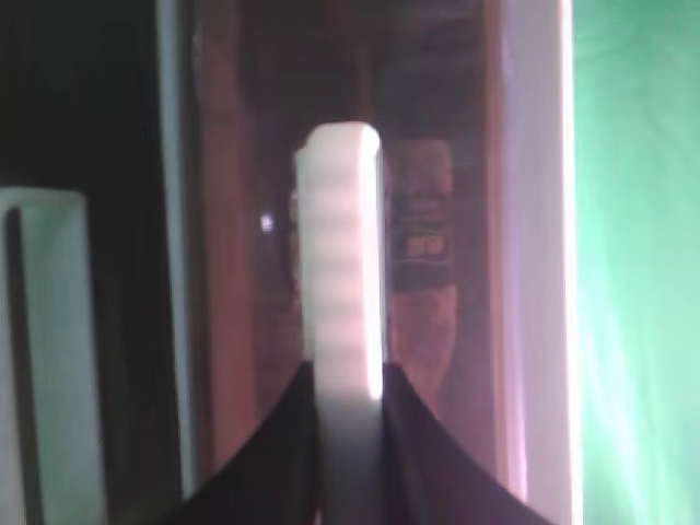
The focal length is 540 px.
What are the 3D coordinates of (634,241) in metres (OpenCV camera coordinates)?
(0.159, -0.001, 0.305)

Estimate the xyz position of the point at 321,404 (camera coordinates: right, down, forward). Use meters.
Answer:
(-0.006, 0.029, 0.096)

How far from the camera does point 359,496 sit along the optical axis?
0.310ft

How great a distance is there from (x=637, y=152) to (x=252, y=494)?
0.305m

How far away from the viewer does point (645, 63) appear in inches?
11.90

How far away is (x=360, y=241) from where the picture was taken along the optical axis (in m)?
0.096

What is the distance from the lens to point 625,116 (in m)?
0.305

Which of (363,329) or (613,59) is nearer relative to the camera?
(363,329)

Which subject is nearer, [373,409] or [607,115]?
[373,409]

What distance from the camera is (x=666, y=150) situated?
0.999ft

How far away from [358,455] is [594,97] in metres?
0.277

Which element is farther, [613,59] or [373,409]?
[613,59]

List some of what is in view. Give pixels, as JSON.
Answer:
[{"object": "dark label", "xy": [421, 219]}]

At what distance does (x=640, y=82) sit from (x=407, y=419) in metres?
0.288

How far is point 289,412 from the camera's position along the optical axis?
0.299 ft

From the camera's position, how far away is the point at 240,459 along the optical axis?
0.257ft

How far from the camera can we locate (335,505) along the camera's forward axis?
95 mm
